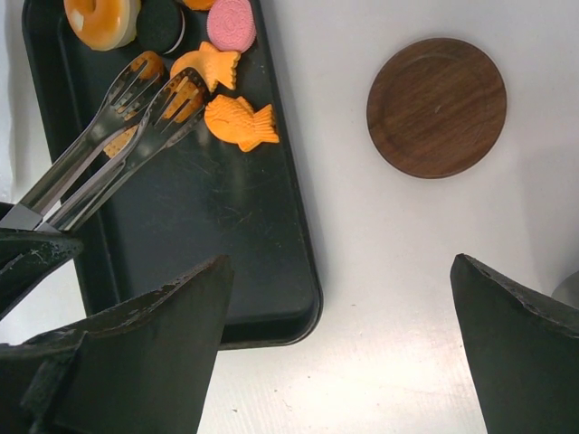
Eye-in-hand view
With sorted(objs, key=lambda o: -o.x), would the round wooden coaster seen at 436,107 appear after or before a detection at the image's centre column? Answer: Before
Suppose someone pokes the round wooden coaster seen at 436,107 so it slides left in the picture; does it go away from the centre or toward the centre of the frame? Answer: Toward the centre
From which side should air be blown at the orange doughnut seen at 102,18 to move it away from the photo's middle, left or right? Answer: Right
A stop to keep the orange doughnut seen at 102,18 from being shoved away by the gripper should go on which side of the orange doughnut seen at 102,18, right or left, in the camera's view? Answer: Left
